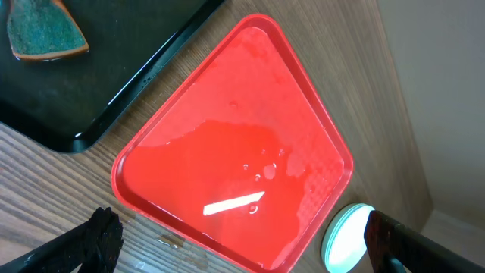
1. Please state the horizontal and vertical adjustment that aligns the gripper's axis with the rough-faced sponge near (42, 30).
left 16.1 centimeters, up 6.3 centimeters
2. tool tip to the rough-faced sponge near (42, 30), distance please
about 22.4 centimeters
